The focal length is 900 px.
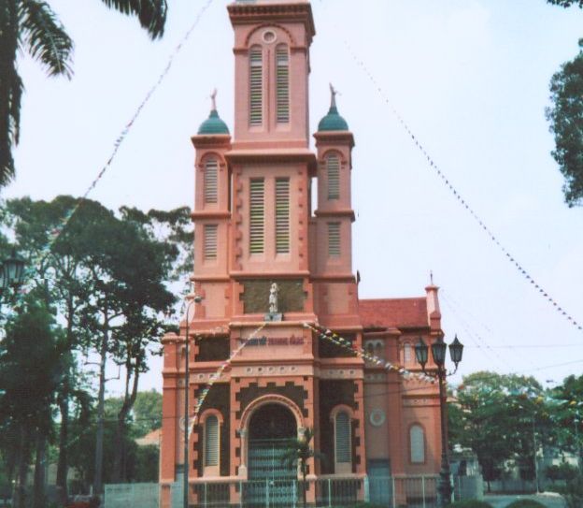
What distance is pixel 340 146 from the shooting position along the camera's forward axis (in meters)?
43.4

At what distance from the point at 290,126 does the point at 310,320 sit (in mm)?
9205

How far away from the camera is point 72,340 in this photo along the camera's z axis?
1850 inches

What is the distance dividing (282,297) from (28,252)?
18050 millimetres

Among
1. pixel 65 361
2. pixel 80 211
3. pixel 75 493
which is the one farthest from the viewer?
pixel 75 493

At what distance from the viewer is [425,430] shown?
4400 cm

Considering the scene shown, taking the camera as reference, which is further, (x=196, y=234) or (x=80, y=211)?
(x=80, y=211)

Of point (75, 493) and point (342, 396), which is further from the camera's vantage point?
point (75, 493)

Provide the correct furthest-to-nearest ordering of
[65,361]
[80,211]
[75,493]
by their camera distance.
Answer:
[75,493], [80,211], [65,361]

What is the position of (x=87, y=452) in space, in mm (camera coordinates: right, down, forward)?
(-15224, 14771, 66938)

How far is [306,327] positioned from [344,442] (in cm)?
535

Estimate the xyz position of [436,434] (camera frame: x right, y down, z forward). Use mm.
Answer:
(7127, 8845, 44031)

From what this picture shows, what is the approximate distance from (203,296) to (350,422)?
8902mm

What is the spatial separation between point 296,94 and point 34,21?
1008 inches

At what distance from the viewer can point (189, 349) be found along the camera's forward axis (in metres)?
41.1

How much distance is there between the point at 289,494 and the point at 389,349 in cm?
845

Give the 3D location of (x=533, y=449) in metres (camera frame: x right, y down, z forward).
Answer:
(19.91, 16.10, 74.00)

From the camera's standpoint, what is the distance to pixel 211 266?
42.3m

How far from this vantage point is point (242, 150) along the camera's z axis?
136 ft

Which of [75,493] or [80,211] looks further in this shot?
[75,493]

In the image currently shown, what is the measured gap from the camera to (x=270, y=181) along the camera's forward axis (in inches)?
1636

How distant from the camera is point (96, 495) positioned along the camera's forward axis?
46594mm

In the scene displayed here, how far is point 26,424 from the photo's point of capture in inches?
1427
